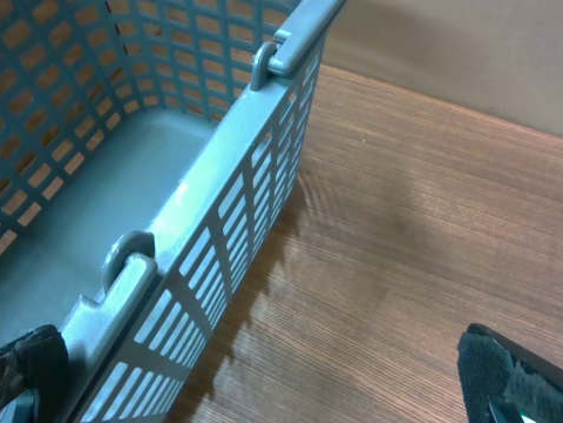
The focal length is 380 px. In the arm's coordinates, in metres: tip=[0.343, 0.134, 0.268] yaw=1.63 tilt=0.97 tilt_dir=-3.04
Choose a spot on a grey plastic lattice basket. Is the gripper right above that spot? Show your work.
Grey plastic lattice basket: pixel (38, 82)
Where the gripper would land: (283, 403)
Offset right in the image ≈ -0.222 m
Offset up in the image ≈ 0.258 m
Image right, in the arm's axes = (cos(yaw), sin(yaw)) = (cos(1.63), sin(1.63)) = (-0.059, 0.998)
Image up, in the arm's axes = (-sin(yaw), cos(yaw)) = (-0.998, -0.059)
Move = offset right × image right + offset up × image up = -0.222 × (-0.059, 0.998) + 0.258 × (-0.998, -0.059) = (-0.244, -0.237) m
Target = tip + move = (0.343, 0.134) + (-0.244, -0.237) = (0.099, -0.103) m
Distance to move = √((-0.244)² + (-0.237)²) = 0.340 m
Lined up (within 0.02 m)? 0.340 ≥ 0.02, so no
